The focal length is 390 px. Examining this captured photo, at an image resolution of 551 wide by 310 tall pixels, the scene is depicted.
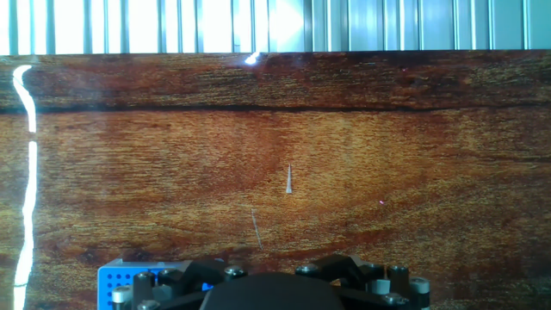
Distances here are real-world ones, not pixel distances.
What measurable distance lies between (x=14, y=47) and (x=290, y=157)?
1.057 feet

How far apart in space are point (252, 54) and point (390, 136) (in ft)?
0.58

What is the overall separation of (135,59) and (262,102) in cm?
14.5

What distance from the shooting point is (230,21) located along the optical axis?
429 mm

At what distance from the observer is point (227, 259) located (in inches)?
16.79

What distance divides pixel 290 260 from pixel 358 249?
0.08 metres

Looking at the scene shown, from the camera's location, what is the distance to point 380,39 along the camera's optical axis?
431 mm

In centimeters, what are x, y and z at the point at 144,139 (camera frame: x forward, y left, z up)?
(42.5, 14.6, 1.3)

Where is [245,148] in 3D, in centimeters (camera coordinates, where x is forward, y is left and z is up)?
(42.7, 3.6, 0.3)

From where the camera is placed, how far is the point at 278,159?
0.43 m

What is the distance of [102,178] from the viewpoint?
1.390 ft

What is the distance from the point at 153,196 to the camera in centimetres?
42.5

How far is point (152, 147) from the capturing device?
42.5cm

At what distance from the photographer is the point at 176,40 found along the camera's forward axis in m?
0.43

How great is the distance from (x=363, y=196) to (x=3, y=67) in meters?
0.42

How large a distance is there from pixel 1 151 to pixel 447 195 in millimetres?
488

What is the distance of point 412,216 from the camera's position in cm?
43.0

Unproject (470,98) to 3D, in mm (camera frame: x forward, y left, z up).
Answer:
(431, -212, 58)
